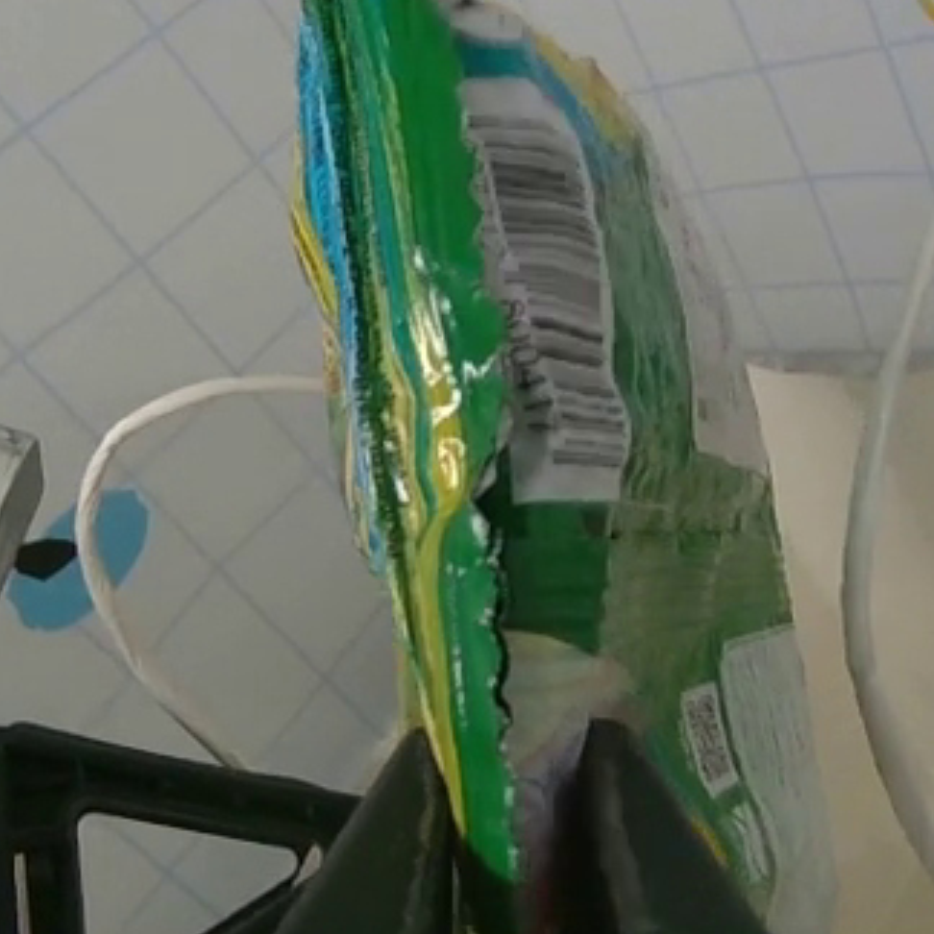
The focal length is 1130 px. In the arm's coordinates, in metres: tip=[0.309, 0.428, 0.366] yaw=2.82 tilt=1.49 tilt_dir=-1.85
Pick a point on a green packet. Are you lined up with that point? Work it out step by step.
Green packet: pixel (557, 488)
Going straight down, the gripper lands at: (519, 785)
Gap right in the picture ≈ 0.016 m
Gap up in the picture ≈ 0.008 m
Picture right, in the arm's axes = (cos(yaw), sin(yaw)) = (cos(2.82), sin(2.82)) = (-0.949, 0.316)
Picture up, in the arm's axes = (-sin(yaw), cos(yaw)) = (-0.316, -0.949)
Move = gap right × picture right + gap up × picture up = 0.016 × (-0.949, 0.316) + 0.008 × (-0.316, -0.949) = (-0.018, -0.003) m
Goal = tip + move = (0.309, 0.428) + (-0.018, -0.003) = (0.291, 0.425) m
Distance to move = √((-0.018)² + (-0.003)²) = 0.018 m
Lined up (within 0.02 m)? 0.018 < 0.02, so yes
